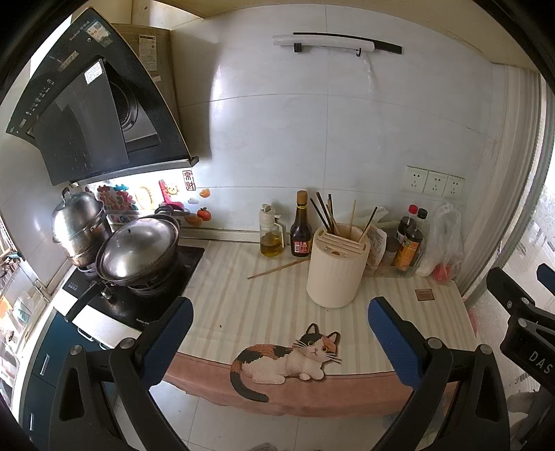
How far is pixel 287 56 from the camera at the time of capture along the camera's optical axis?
413mm

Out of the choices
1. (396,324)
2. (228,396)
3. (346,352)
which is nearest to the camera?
(396,324)

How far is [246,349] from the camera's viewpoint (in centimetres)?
51.1

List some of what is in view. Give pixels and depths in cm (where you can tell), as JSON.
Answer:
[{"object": "lidded wok", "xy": [138, 253], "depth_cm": 58.9}, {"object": "dark sauce bottle", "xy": [300, 229], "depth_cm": 70.2}, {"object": "cream utensil holder", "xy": [336, 265], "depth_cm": 49.1}, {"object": "oil bottle", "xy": [271, 236], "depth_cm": 73.2}, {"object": "cat mat", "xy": [287, 357], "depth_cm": 49.3}, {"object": "steel pot", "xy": [77, 226]}]

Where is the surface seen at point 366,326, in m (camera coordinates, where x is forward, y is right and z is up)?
(0.545, 0.252, -0.258)

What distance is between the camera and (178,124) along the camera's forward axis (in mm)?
554

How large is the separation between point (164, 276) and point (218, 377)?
1.267 feet

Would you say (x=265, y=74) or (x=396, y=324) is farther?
(x=265, y=74)

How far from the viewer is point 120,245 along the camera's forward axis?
0.586 metres

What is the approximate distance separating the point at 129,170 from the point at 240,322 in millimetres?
645

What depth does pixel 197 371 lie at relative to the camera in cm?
45.2

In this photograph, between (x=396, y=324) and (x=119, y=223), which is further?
(x=119, y=223)

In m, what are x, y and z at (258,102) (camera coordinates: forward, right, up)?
(0.515, -0.062, 0.385)

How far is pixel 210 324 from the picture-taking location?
57.0 cm

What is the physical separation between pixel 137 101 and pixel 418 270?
1.022 meters

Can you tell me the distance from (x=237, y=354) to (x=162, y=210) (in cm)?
62.6

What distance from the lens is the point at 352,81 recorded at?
43.7 centimetres

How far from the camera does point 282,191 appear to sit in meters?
0.703
